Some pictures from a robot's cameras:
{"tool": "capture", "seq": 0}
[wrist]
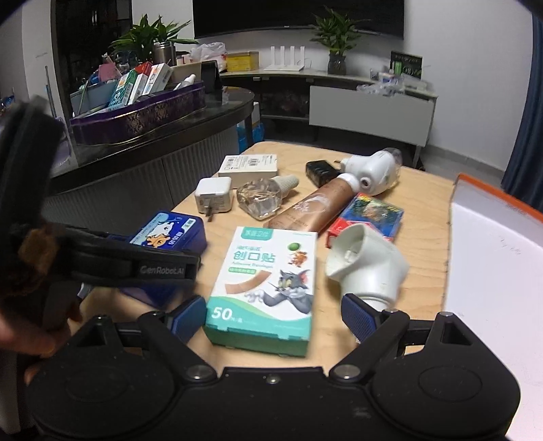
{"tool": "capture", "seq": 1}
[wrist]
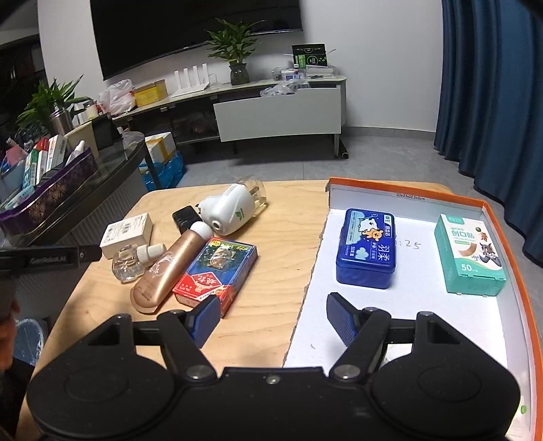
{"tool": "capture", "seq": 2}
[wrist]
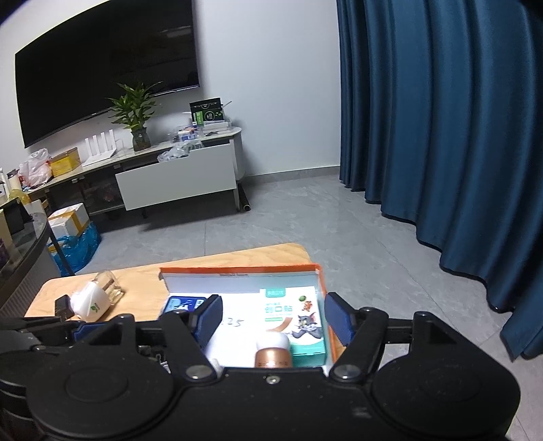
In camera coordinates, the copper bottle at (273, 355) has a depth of 21.4cm.
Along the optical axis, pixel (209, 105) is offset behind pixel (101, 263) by 23.4cm.
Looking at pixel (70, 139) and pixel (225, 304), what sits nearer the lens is pixel (225, 304).
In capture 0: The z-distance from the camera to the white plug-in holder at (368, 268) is 15.7cm.
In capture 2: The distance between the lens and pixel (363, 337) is 7.3cm.
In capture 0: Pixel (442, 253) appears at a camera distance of 23.3cm.
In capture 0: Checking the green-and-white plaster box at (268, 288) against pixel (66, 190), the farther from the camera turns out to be pixel (66, 190).
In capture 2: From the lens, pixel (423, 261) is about 97.3cm away.
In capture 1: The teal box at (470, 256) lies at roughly 21.1cm from the camera.
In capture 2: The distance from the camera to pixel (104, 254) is 117.6cm.
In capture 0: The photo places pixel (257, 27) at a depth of 122.6cm.
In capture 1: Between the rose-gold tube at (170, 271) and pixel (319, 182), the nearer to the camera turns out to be the rose-gold tube at (170, 271).
